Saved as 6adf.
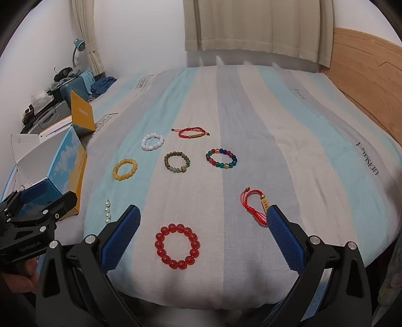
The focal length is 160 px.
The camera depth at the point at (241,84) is 30.1 in.
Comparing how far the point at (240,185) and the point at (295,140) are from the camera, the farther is the point at (295,140).
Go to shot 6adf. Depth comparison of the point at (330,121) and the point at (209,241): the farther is the point at (330,121).
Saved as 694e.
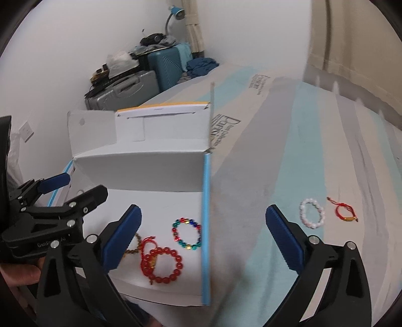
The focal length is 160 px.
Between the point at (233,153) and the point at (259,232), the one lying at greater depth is the point at (233,153).
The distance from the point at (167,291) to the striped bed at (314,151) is 21.5 in.
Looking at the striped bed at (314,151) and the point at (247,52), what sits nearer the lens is the striped bed at (314,151).
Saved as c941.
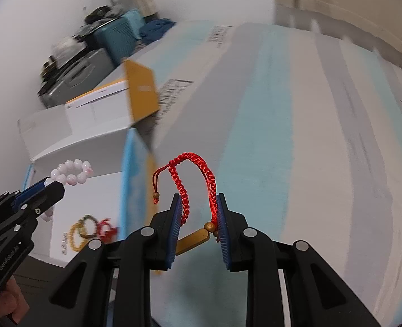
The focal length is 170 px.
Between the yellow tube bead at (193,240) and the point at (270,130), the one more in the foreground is the yellow tube bead at (193,240).
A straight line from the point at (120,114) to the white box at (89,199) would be 10.7 in long.
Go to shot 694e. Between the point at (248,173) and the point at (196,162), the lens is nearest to the point at (196,162).
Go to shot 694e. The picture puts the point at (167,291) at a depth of 7.7 in.
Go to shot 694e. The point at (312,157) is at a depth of 15.5 in.
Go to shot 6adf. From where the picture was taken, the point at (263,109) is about 21.0 in away.
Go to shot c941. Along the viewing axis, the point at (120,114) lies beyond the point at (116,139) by 7.5 in.
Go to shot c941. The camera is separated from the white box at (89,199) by 13.5 in.
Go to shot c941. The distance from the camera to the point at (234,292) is 8.5 in.
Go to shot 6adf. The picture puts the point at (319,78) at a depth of 33.4 in.
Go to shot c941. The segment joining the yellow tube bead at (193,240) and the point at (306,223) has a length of 9.2 in.
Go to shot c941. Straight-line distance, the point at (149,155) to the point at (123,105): 9.7 in.
